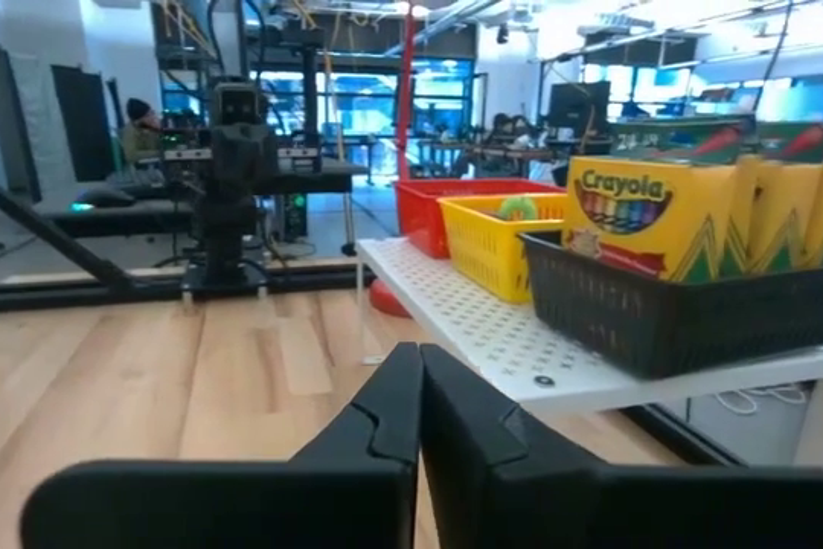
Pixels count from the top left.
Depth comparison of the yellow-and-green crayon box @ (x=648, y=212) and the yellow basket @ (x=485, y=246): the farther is the yellow basket.
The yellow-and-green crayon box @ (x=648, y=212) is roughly 4.9 cm across.
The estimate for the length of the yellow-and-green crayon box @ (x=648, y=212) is 7.2 cm.
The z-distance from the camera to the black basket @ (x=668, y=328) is 21.2 cm.
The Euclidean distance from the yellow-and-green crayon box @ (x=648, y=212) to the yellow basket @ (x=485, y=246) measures 13.0 cm.
